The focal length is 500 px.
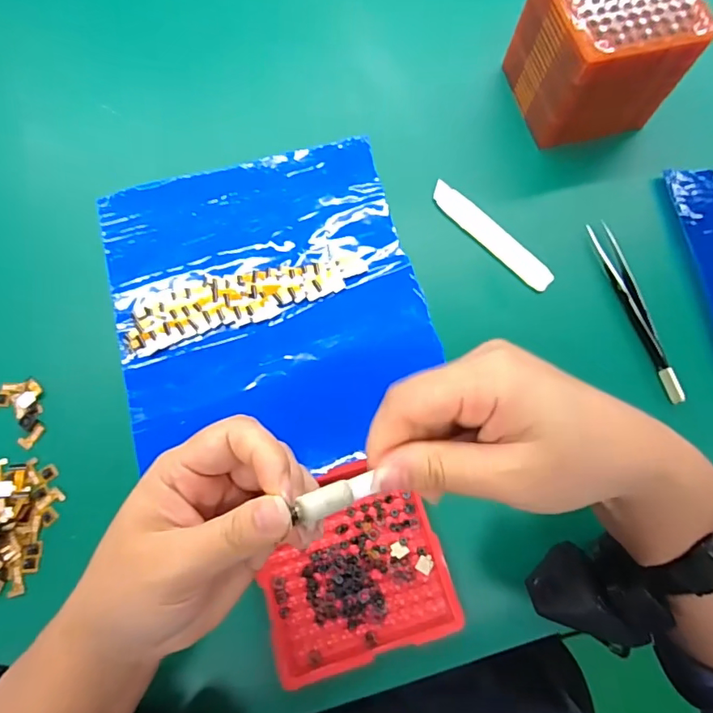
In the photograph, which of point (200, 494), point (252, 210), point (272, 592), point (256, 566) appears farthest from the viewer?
point (252, 210)

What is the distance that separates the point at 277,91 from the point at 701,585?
1.421 feet

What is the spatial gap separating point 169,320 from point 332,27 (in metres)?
0.289

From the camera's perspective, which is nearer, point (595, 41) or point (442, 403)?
point (442, 403)

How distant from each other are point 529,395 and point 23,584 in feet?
0.940

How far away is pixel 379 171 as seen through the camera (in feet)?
1.189

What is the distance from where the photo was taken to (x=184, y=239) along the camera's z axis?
1.130ft

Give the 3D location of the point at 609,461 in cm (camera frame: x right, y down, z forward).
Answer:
(9.5, 3.9, 18.4)

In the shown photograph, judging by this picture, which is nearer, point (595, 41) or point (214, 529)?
point (214, 529)

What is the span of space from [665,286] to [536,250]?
9.4cm

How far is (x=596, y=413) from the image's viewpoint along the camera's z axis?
7.37 inches

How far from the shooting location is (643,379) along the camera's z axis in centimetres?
31.6

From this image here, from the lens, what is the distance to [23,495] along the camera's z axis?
0.945 feet

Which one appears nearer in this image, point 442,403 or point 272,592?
point 442,403

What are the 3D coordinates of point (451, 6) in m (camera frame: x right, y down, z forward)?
(0.079, -0.287, 0.408)

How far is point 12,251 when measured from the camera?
0.372m

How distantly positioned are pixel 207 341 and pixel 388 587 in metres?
0.184

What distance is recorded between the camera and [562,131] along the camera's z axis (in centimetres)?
35.0

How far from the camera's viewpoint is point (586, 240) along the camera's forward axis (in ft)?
1.120

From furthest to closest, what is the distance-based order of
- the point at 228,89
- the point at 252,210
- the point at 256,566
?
the point at 228,89
the point at 252,210
the point at 256,566

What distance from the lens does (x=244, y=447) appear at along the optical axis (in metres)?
0.195

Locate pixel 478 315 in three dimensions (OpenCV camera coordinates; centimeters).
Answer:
(8.0, -2.7, 32.4)

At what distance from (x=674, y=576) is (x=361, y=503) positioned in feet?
0.512
